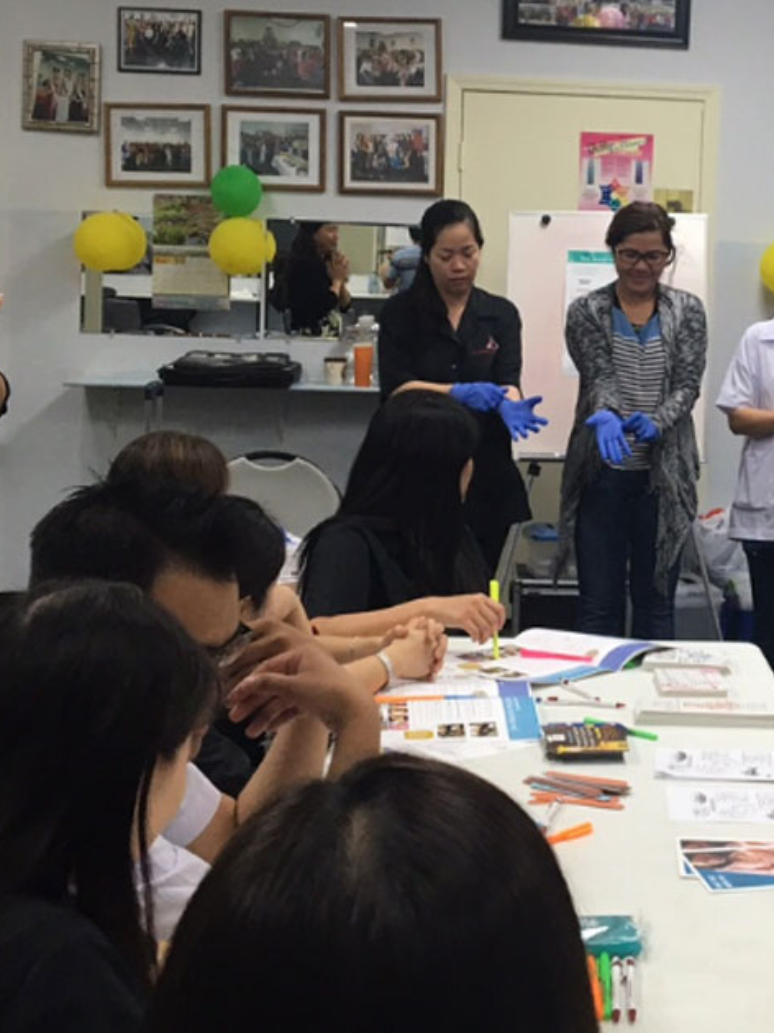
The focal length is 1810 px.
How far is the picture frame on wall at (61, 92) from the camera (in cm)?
634.8
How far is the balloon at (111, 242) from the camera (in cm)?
622.3
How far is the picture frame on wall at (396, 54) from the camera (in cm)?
643.4
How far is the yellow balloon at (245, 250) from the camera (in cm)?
627.0
